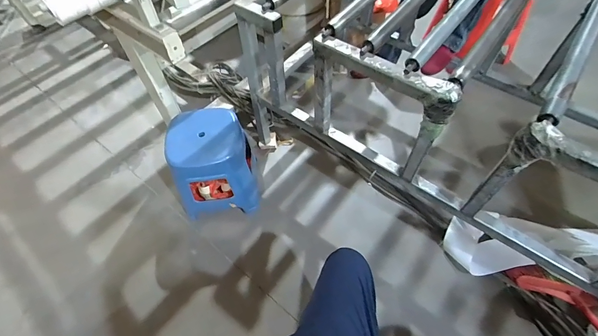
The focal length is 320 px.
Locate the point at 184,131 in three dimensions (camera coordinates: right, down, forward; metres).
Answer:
(-0.402, -0.126, 1.131)

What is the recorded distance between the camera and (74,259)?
4.004 feet

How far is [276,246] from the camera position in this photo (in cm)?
124.7

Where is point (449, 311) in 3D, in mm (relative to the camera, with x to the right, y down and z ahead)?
(504, 483, 1091)

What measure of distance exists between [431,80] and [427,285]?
0.739 metres

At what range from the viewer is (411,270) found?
1.166m

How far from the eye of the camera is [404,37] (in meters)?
1.347

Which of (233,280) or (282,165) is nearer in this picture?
(233,280)

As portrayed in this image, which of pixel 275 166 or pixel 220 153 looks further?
pixel 275 166

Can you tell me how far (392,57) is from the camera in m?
1.586

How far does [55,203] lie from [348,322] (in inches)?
53.92

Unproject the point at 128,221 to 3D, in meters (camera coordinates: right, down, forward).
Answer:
(-0.702, 0.222, 1.318)

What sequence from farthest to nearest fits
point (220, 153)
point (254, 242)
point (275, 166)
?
1. point (275, 166)
2. point (254, 242)
3. point (220, 153)

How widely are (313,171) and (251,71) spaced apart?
0.500m

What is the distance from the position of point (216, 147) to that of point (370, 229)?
0.654 meters

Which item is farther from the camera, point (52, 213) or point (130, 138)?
point (130, 138)

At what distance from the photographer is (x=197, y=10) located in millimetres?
921

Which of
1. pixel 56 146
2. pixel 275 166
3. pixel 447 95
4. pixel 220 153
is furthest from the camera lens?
pixel 56 146

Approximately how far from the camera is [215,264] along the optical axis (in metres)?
1.187

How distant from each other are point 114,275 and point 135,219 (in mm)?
233

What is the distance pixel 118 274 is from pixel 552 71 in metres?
1.602

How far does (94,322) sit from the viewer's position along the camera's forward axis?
1098 millimetres

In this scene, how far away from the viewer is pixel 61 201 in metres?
1.373
